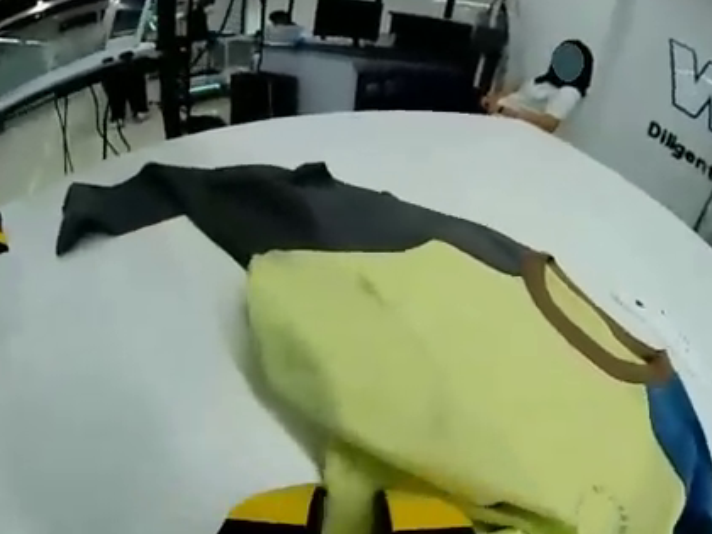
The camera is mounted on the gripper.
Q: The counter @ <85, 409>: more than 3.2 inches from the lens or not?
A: yep
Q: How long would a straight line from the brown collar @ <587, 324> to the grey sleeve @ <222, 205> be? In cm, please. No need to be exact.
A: It comes to 28 centimetres.
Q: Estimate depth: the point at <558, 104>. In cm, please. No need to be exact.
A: 141 centimetres from the camera.
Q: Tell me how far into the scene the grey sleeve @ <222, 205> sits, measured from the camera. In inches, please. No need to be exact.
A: Maybe 10 inches.
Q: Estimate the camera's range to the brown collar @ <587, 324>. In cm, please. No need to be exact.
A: Roughly 20 centimetres from the viewpoint.
